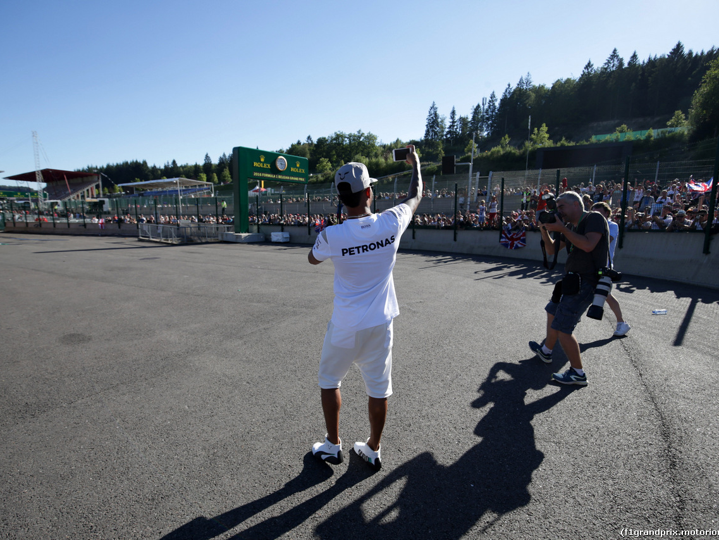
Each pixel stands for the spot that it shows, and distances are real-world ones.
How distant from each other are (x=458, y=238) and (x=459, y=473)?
14233mm

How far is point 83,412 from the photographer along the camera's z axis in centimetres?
338

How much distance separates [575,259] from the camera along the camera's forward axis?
12.9ft

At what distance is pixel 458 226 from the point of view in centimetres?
1621

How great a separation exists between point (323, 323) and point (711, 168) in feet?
36.6

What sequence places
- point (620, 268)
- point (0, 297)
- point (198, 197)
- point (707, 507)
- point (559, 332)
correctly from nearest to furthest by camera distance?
point (707, 507), point (559, 332), point (0, 297), point (620, 268), point (198, 197)

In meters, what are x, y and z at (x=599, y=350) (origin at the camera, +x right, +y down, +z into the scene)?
(3.07, 1.03, 4.67)

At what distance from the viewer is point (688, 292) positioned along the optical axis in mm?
7565

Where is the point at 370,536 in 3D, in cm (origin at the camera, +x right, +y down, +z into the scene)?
(6, 146, 202)

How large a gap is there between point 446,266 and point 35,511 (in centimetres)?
1085

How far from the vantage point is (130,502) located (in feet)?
7.51

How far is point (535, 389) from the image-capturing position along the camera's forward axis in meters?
3.72

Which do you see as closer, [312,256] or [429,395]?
[312,256]

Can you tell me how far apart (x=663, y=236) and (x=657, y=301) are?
3657mm

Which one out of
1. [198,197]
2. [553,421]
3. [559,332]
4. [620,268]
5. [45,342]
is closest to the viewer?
[553,421]

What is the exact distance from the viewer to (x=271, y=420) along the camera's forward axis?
319 cm

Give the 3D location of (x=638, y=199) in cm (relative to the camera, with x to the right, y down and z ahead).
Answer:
(891, -226, 1161)

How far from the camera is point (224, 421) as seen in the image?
3191 millimetres

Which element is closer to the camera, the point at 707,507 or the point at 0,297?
the point at 707,507

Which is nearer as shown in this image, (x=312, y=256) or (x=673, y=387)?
(x=312, y=256)

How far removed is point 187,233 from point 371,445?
77.9 ft

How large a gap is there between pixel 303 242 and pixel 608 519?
21331 mm

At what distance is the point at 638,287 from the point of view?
820 cm
